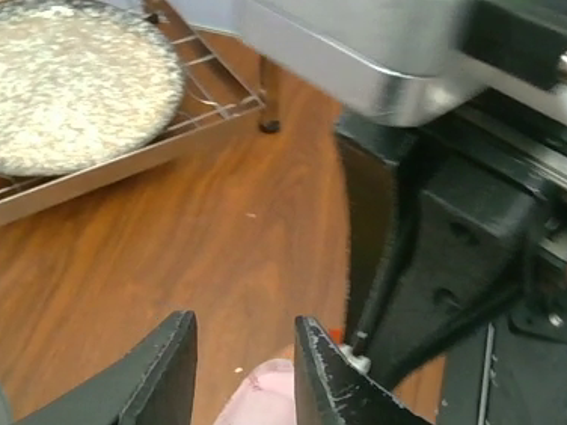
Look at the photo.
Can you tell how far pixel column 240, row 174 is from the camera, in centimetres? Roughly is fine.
62

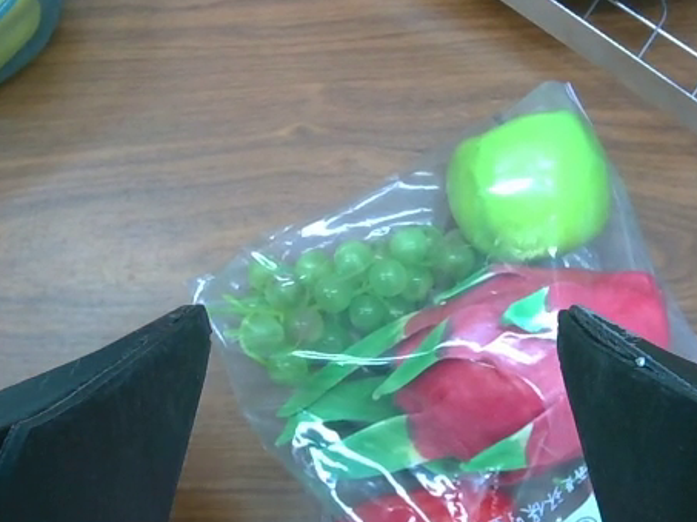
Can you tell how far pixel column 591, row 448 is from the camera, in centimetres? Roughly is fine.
12

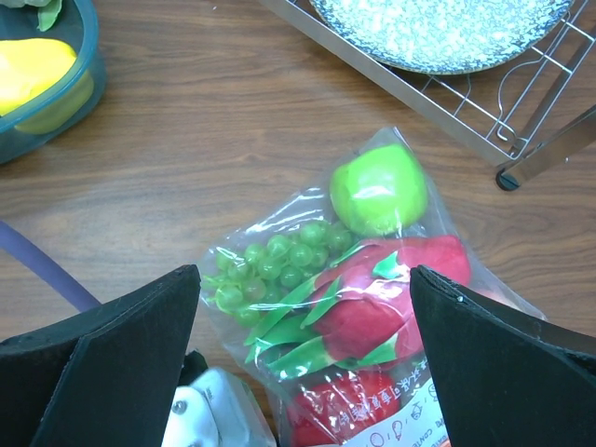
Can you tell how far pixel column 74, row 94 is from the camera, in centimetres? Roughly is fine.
33

